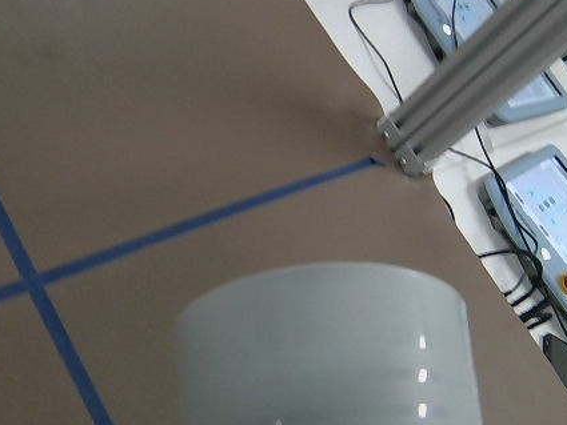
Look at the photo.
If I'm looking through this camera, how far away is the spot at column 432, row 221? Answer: roughly 24.0in
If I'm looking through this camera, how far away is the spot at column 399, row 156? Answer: roughly 24.4in
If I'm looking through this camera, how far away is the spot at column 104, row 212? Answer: roughly 17.6in
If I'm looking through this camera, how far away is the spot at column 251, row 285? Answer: roughly 4.7in
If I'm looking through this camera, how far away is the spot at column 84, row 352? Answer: roughly 15.4in
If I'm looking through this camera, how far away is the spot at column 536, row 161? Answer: roughly 35.6in
